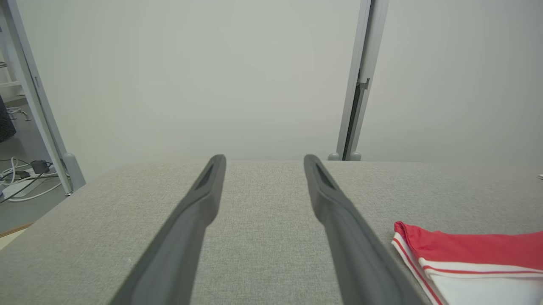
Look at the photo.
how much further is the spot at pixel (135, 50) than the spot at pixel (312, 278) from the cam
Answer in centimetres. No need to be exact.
40 cm.

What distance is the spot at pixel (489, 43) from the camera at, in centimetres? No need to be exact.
60 cm.

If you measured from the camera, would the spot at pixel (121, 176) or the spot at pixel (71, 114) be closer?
The spot at pixel (121, 176).

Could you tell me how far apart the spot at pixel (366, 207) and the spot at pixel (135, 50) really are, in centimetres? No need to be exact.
73 cm.

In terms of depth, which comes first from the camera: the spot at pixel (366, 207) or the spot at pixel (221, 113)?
The spot at pixel (366, 207).

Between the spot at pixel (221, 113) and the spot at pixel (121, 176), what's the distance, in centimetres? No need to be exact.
36 cm.

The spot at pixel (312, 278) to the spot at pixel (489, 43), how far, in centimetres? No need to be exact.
89 cm.

